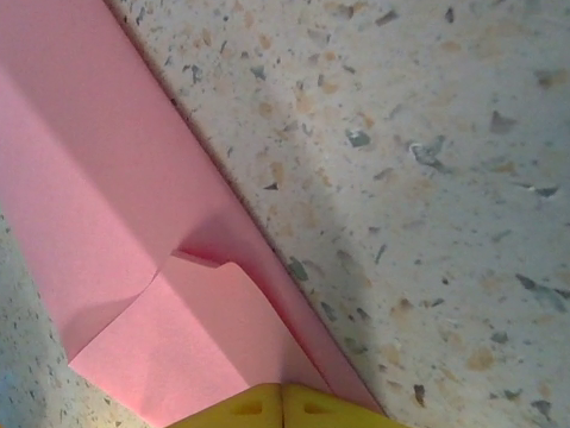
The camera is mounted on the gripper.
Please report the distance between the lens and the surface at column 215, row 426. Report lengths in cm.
7.1

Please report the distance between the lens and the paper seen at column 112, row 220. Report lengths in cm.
12.3

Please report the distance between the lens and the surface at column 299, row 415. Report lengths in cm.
7.4

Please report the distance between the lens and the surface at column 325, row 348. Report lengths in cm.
8.3

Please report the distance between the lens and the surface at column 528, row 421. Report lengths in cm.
6.4

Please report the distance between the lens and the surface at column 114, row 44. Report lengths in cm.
11.1

